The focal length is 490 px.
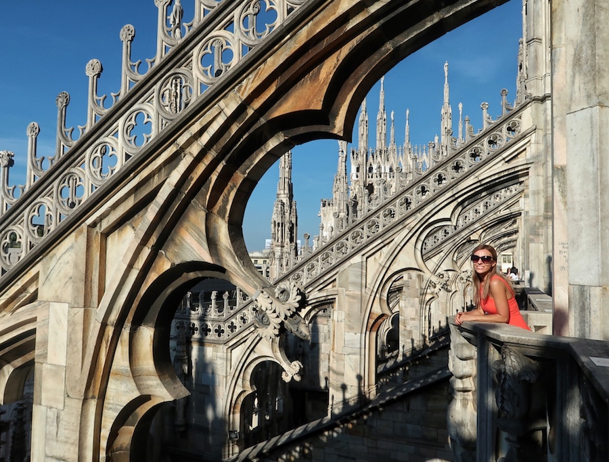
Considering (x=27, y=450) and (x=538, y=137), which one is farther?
(x=538, y=137)

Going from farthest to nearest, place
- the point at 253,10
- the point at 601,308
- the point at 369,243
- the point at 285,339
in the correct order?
the point at 285,339 > the point at 369,243 > the point at 253,10 > the point at 601,308

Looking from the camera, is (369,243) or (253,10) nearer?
(253,10)

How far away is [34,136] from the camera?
3832 millimetres

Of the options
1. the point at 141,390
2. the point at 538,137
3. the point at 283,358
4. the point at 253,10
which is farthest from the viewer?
the point at 538,137

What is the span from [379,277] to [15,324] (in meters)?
7.92

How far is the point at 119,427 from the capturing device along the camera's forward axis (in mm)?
3822

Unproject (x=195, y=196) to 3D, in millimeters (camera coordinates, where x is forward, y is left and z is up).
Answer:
(3445, 771, 246)

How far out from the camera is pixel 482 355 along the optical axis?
88.0 inches

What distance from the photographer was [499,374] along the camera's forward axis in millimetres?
2023

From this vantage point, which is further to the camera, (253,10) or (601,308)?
(253,10)

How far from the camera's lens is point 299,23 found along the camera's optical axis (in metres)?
2.95

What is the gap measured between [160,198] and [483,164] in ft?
26.7

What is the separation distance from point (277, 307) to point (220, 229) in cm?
74

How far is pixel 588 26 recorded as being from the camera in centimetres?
262

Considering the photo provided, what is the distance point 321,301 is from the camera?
11.6 metres

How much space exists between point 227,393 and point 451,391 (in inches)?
414

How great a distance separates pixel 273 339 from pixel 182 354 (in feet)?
33.8

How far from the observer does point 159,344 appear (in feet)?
12.8

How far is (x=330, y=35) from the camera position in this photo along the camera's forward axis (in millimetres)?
2953

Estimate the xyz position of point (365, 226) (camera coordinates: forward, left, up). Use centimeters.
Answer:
(1088, -135, 10)

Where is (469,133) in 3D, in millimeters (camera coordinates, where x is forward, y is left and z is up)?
(10852, -3659, 2156)

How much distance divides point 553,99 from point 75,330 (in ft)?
12.1
